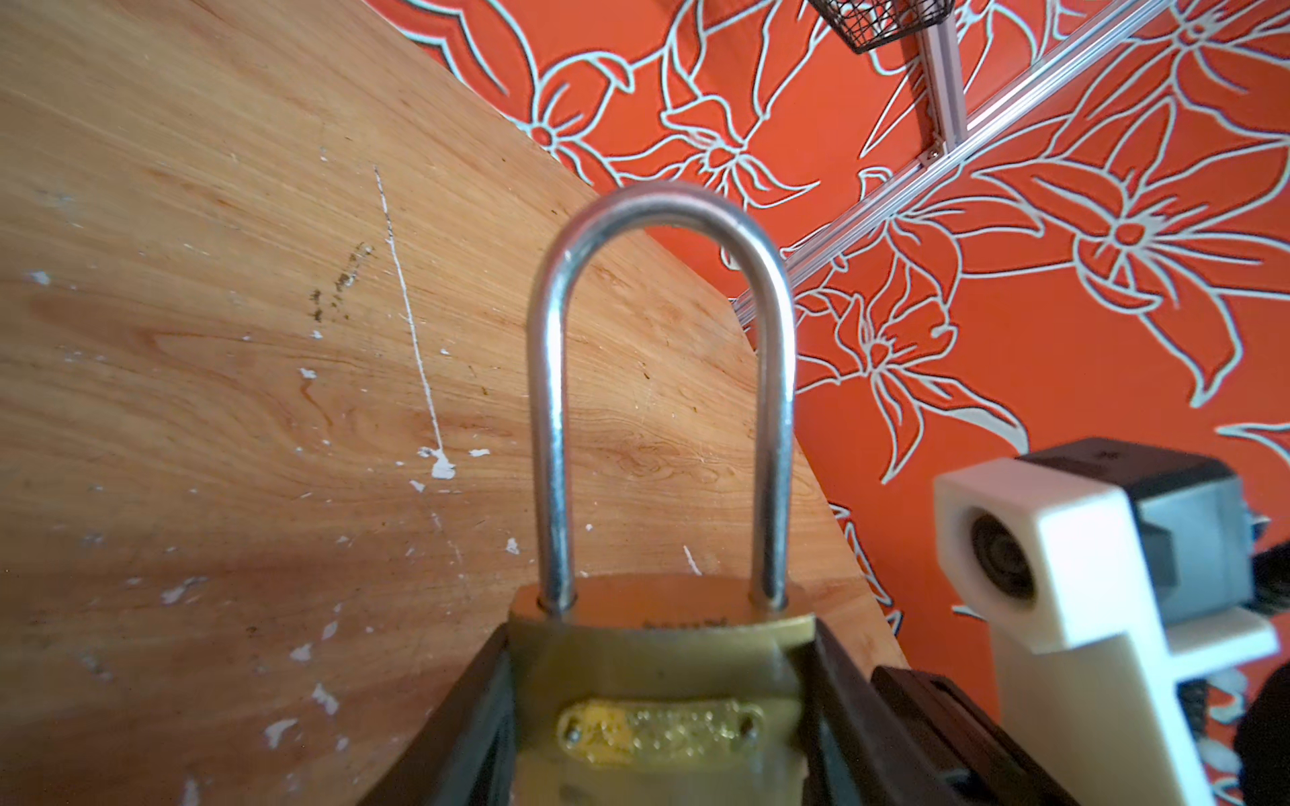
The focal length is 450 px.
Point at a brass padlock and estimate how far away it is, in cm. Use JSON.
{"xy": [656, 667], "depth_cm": 7.6}
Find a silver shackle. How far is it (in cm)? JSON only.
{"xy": [656, 203], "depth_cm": 7.0}
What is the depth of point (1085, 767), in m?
0.105
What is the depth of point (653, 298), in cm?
49.8
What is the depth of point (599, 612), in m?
0.080
